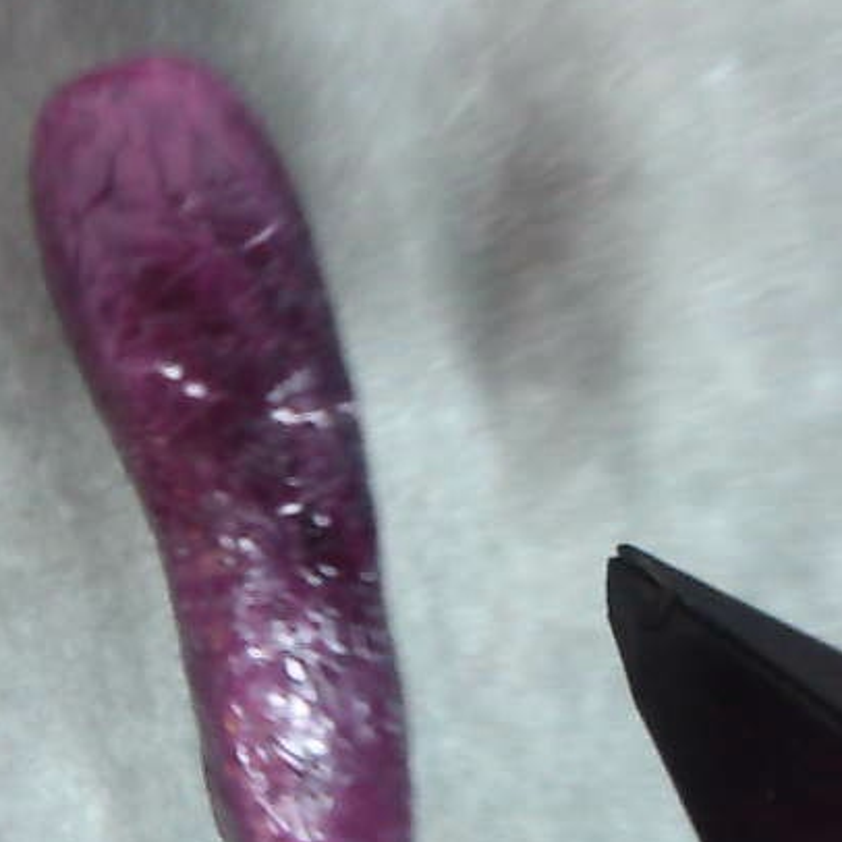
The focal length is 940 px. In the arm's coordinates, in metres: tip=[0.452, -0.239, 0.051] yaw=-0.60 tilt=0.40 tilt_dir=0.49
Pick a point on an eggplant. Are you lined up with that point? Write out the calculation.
Eggplant: at (239, 492)
Spot straight below the gripper: (293, 581)
Gap right in the picture: about -0.008 m
Gap up in the picture: about 0.014 m
Picture right, in the arm's axes = (cos(yaw), sin(yaw)) = (cos(-0.60), sin(-0.60)) = (0.825, -0.565)
Picture up, in the arm's axes = (-sin(yaw), cos(yaw)) = (0.565, 0.825)
Move = gap right * picture right + gap up * picture up = -0.008 * (0.825, -0.565) + 0.014 * (0.565, 0.825) = (0.001, 0.016) m
Goal = tip + move = (0.452, -0.239) + (0.001, 0.016) = (0.453, -0.223) m
Length of the move = sqrt(0.001^2 + 0.016^2) = 0.016 m
Lined up (within 0.02 m)? 0.016 < 0.02, so yes
